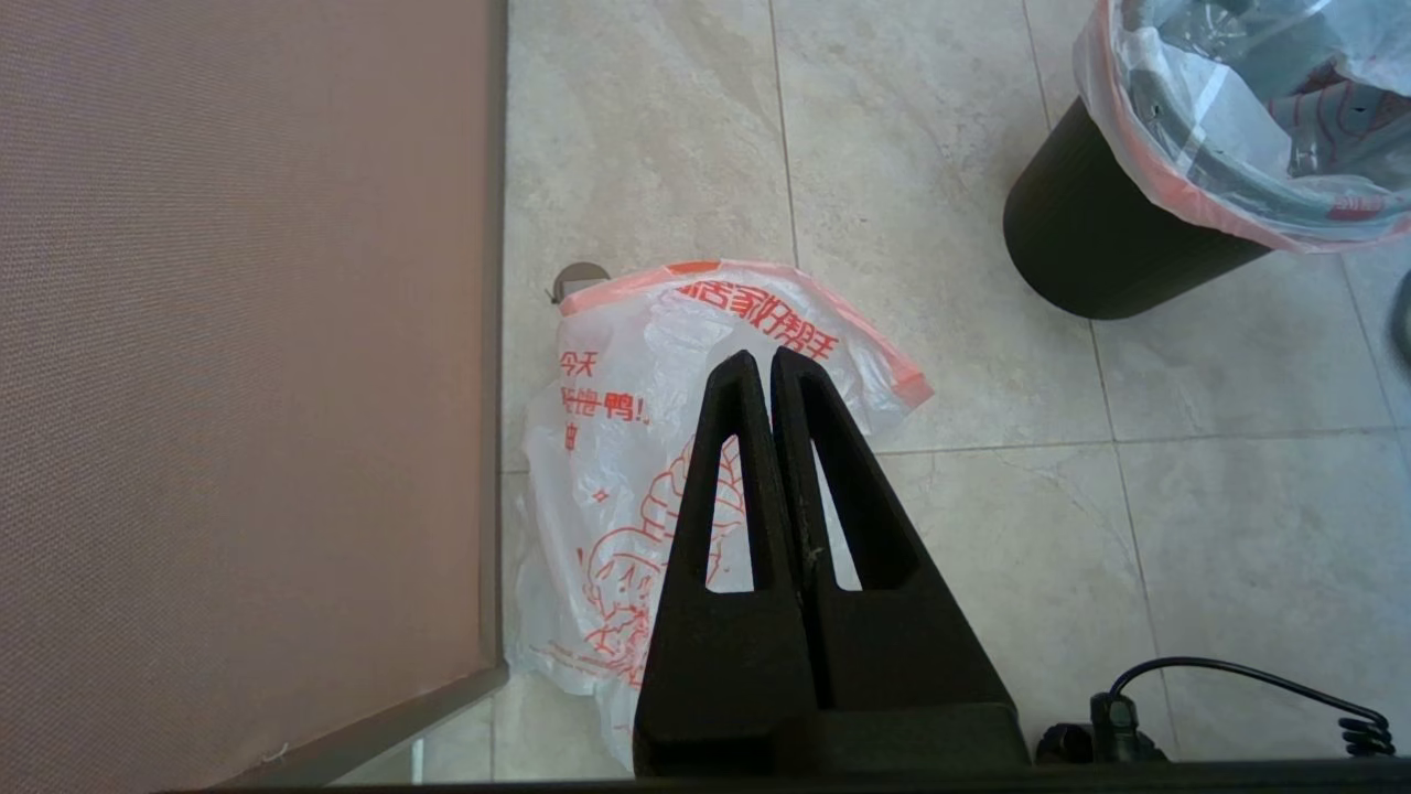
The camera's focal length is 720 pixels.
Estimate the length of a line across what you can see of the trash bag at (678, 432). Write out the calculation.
True span ~ 39.7 cm
Edges: (508, 644), (805, 275)
Span in the image = sqrt((805 - 508)**2 + (644 - 275)**2) = 474 px
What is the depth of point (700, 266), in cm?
54.5
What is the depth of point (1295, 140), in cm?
55.2
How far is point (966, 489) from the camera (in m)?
0.696
